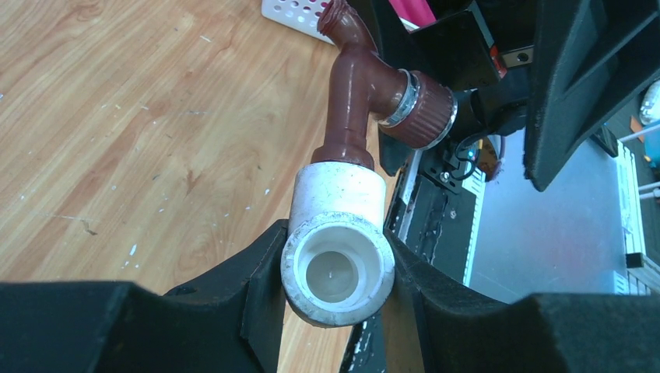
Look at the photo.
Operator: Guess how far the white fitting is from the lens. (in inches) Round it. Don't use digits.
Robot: four inches
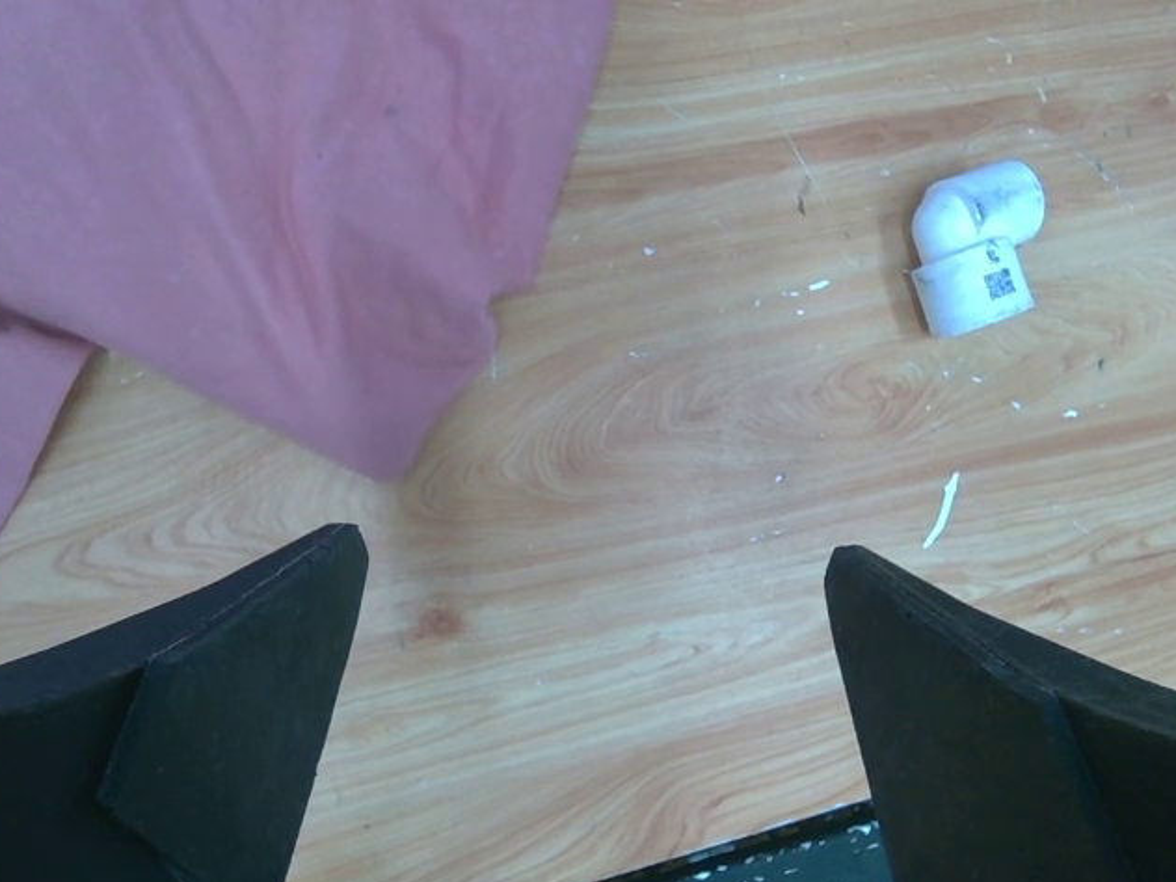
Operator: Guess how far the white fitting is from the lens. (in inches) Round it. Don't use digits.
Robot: twelve inches
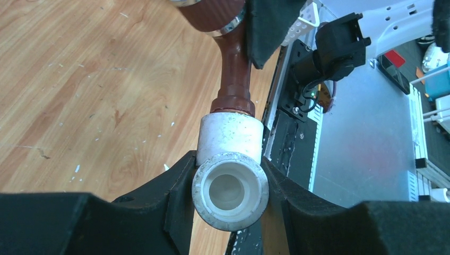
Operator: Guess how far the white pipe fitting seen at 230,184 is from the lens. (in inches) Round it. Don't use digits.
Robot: four inches
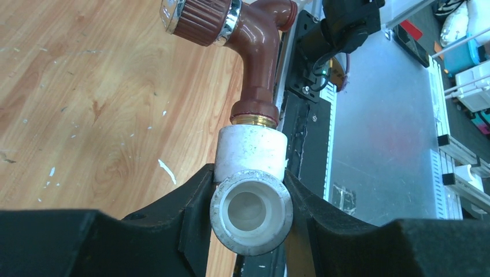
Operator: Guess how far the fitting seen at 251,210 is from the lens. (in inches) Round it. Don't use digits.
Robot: four inches
